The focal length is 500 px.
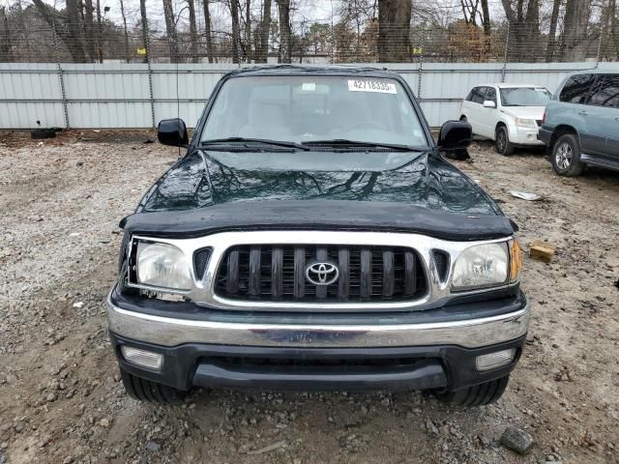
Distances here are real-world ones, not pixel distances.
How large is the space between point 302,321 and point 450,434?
1.16 m

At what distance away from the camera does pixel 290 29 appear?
16.3 meters

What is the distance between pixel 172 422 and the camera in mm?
2572

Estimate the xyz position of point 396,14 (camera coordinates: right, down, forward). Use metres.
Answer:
(2.67, -6.72, 15.37)

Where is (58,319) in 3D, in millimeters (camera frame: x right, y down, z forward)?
(-1864, 650, 3703)

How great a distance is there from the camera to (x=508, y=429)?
2506 mm

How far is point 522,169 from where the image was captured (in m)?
9.92

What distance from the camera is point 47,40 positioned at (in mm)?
14641

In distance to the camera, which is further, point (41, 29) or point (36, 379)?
point (41, 29)

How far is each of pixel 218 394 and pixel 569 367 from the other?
219 centimetres

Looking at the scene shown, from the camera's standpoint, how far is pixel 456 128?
146 inches

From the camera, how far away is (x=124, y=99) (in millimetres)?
14594

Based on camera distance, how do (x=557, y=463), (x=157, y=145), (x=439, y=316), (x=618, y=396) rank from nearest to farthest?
(x=439, y=316), (x=557, y=463), (x=618, y=396), (x=157, y=145)

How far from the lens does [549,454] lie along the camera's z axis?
2.42m

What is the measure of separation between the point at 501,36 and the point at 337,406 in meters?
16.6

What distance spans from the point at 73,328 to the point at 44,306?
49 centimetres

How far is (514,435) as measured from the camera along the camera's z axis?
2.46 m

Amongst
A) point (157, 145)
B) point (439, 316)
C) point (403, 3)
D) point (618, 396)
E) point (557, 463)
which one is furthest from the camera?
point (403, 3)

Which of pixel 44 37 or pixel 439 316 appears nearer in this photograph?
pixel 439 316

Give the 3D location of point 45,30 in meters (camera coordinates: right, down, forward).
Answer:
(-7.75, -5.93, 14.66)

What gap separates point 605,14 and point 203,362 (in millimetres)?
26142

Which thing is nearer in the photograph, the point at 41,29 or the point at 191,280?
the point at 191,280

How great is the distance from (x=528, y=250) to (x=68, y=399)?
444cm
